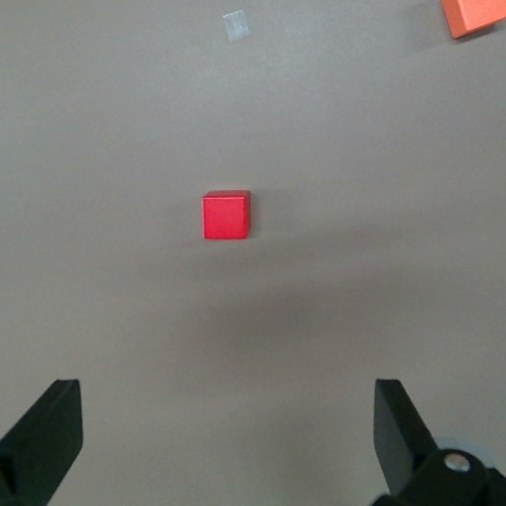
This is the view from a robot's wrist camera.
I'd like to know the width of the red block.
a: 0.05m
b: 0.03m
a
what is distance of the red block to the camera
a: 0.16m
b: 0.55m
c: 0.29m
b
